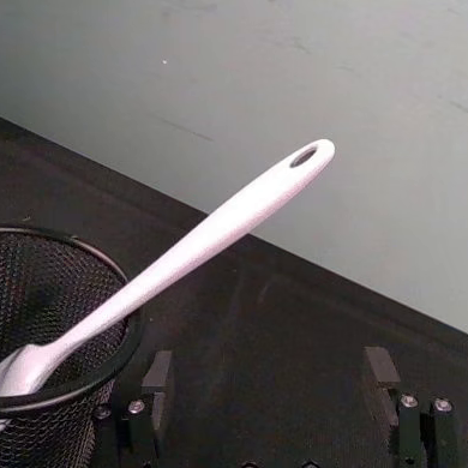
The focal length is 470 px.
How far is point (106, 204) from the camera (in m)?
0.404
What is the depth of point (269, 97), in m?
0.708
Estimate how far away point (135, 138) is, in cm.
80.6
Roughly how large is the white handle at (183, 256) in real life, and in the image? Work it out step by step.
True size ~ 13.0 cm
Opposite edges: (58, 353), (332, 144)
Apparent size = sqrt((332 - 58)**2 + (353 - 144)**2) = 345 px
